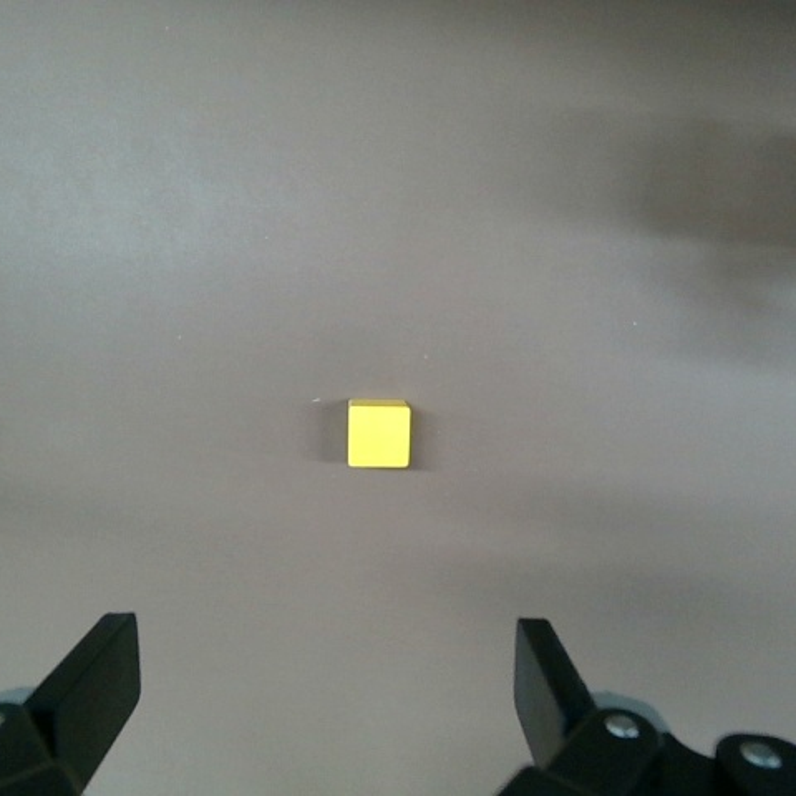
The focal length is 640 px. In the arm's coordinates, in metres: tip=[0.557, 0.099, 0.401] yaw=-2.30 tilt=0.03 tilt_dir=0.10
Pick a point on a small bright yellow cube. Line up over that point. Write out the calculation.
Small bright yellow cube: pixel (380, 423)
Going straight down, the gripper lands at: (368, 432)
Error right in the picture ≈ 0.010 m
Error up in the picture ≈ 0.007 m
Picture right, in the arm's axes = (cos(yaw), sin(yaw)) = (cos(-2.30), sin(-2.30)) = (-0.666, -0.746)
Picture up, in the arm's axes = (-sin(yaw), cos(yaw)) = (0.746, -0.666)
Move = error right · picture right + error up · picture up = 0.010 · (-0.666, -0.746) + 0.007 · (0.746, -0.666) = (-0.001, -0.012) m
Target = tip + move = (0.557, 0.099) + (-0.001, -0.012) = (0.556, 0.087) m
Distance to move = √((-0.001)² + (-0.012)²) = 0.012 m
Lined up already (within 0.02 m)? 0.012 < 0.02, so yes
